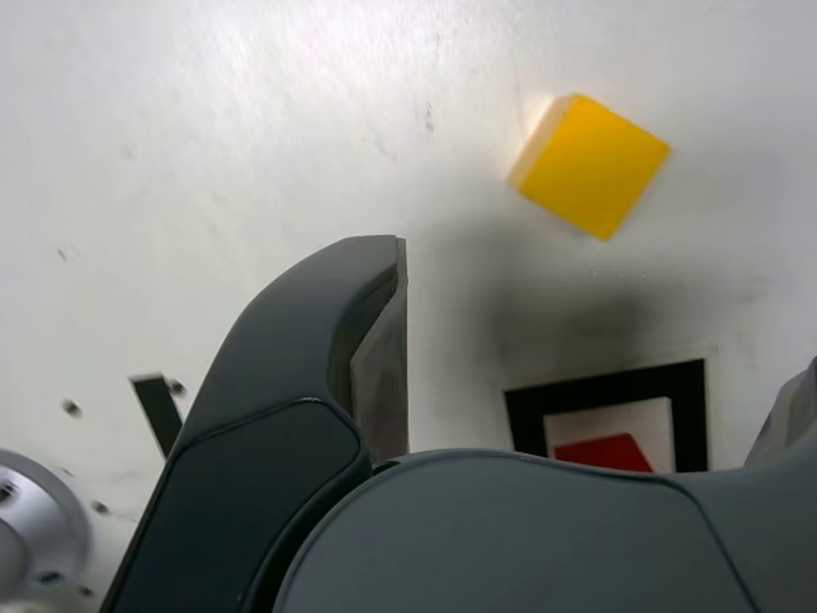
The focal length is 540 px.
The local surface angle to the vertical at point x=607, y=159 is 87°.
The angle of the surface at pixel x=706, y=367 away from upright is 90°.
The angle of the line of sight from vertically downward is 19°.
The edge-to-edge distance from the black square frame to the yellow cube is 8.1 centimetres.
